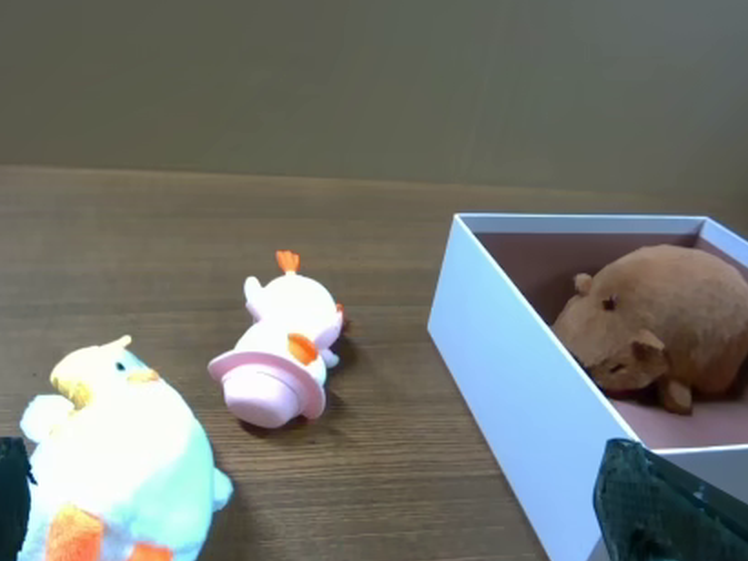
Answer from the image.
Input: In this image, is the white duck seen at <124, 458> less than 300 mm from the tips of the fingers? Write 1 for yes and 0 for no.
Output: 1
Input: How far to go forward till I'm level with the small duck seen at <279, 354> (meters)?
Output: 0.176 m
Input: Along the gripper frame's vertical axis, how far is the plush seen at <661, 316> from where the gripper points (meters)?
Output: down: 0.100 m
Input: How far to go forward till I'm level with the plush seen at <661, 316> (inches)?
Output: 8.2 in
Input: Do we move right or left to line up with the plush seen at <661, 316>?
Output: right
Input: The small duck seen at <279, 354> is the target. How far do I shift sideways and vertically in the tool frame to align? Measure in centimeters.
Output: left: 1.9 cm, down: 10.2 cm
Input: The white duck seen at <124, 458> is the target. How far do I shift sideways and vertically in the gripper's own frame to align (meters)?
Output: left: 0.070 m, down: 0.088 m
